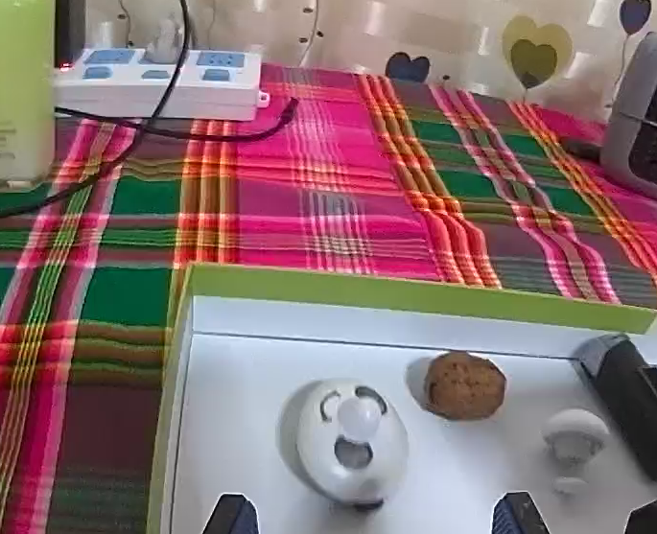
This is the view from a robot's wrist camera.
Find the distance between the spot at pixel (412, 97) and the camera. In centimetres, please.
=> Roughly 47.8 cm.
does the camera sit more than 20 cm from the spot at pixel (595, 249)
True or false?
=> True.
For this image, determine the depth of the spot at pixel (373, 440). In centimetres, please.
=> Roughly 17.8 cm.
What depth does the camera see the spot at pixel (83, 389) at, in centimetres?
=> Roughly 19.7 cm.
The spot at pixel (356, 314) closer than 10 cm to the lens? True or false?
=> False.
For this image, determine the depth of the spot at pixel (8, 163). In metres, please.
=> Roughly 0.277 m.
